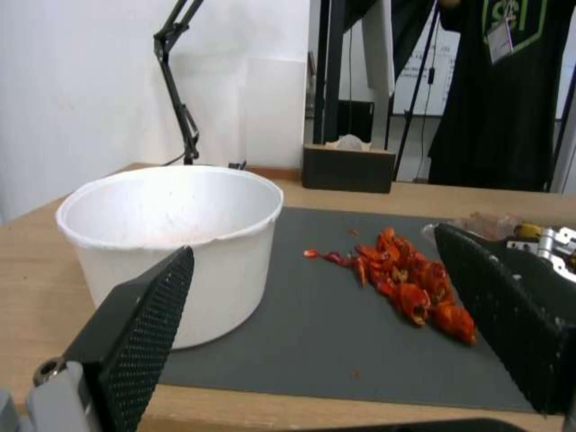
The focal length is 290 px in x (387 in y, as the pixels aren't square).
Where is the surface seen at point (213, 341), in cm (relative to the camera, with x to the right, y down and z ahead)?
(-7.4, 9.1, 28.8)

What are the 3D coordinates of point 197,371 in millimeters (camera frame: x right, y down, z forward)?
(-81, 102, 258)

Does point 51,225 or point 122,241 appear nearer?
point 122,241

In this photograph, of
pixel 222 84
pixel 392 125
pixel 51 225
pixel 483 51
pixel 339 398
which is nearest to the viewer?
pixel 339 398

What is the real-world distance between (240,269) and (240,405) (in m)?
0.086

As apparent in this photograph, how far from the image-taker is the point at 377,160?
0.716 metres

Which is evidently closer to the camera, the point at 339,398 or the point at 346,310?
the point at 339,398

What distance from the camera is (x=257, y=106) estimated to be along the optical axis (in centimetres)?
75.0

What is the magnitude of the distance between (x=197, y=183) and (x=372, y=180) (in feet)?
1.506

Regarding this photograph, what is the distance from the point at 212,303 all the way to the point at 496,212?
0.697 m

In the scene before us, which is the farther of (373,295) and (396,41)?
(396,41)

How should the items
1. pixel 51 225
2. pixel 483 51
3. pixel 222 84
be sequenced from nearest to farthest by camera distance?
pixel 51 225, pixel 222 84, pixel 483 51

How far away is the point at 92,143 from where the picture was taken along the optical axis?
836mm

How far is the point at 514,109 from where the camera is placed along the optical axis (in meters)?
1.101

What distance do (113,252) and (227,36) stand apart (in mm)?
652

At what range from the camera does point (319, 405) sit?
0.238 meters

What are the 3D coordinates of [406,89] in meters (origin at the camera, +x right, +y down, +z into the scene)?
(0.961, -0.787, 2.351)

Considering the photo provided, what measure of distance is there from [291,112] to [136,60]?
17.09 inches

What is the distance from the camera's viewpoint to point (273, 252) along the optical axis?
44.5 cm

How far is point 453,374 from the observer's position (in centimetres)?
27.1

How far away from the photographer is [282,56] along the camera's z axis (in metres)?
0.766

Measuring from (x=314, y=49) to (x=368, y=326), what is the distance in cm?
246.9

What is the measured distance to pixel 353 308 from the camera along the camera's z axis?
0.345 metres
